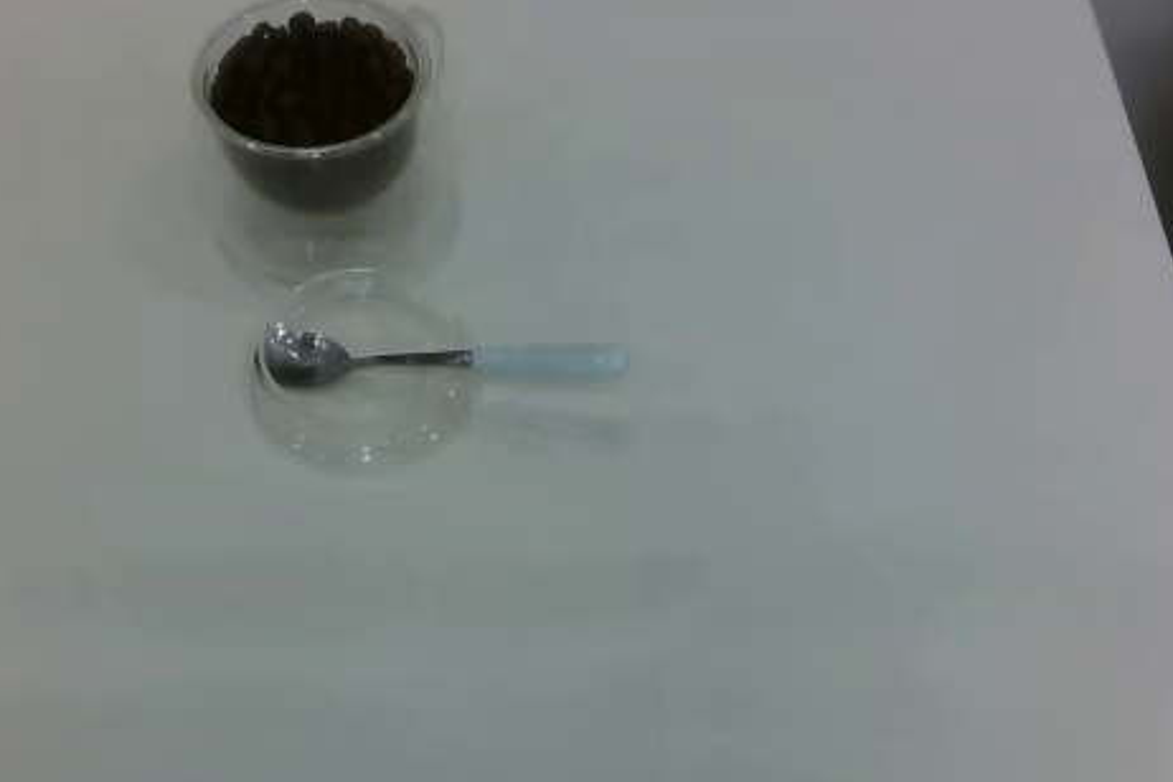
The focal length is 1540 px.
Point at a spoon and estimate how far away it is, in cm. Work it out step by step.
Pixel: (300, 359)
Endpoints: (262, 354), (609, 377)
Span in the image = √((609 - 262)² + (377 - 354)²) = 348 px
True span ≈ 13.3 cm
Depth = focal length × true span / span in the image = 1540 × 13.3 / 348 = 58.9 cm
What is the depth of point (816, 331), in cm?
59.1
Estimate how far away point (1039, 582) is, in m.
0.532
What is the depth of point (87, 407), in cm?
58.9
